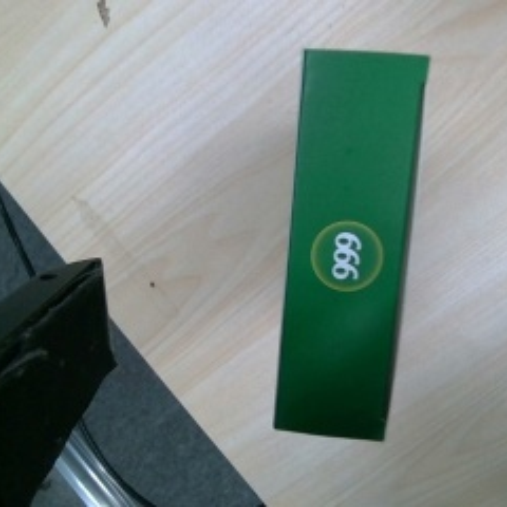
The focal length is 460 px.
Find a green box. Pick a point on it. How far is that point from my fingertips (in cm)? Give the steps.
Where the fingertips would meet: at (323, 284), depth ≈ 11.4 cm
Green box: at (364, 87), depth ≈ 10.2 cm
Forward = object depth - fingertip depth = 10.2 - 11.4 = -1.2 cm
Right of the fingertips ≈ 0.8 cm
Down from the fingertips ≈ -4.4 cm
Total distance = sqrt(forward^2 + right^2 + down^2) = sqrt((-1.2)^2 + 0.8^2 + (-4.4)^2) = 4.6 cm
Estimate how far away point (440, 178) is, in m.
0.24
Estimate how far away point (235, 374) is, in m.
0.27
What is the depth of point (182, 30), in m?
0.24
